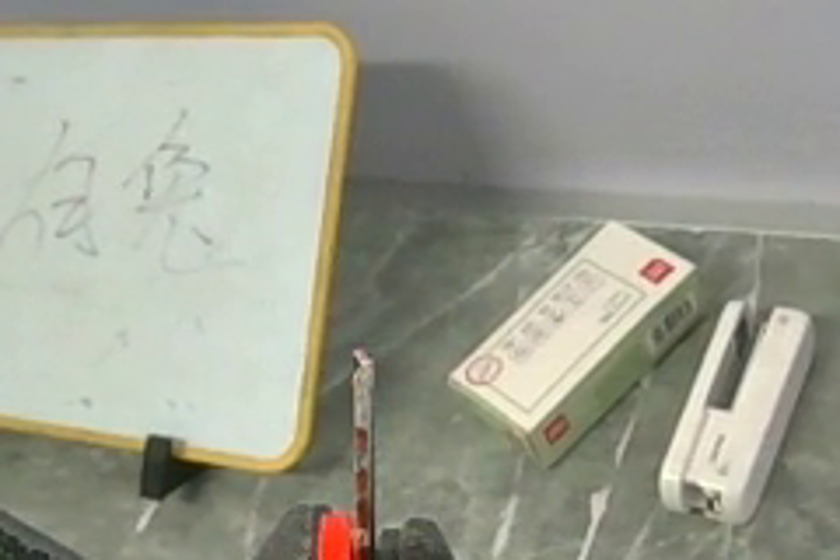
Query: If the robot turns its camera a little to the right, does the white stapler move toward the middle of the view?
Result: Yes
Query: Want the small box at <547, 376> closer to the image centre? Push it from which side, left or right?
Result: Right
